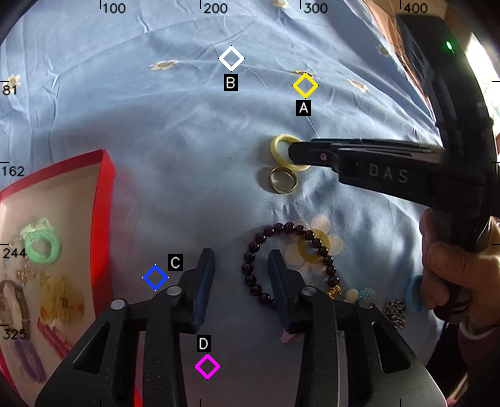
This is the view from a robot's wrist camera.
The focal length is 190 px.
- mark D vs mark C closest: mark D
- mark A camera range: 203 mm
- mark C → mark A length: 260 mm
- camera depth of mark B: 233 mm
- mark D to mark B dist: 354 mm
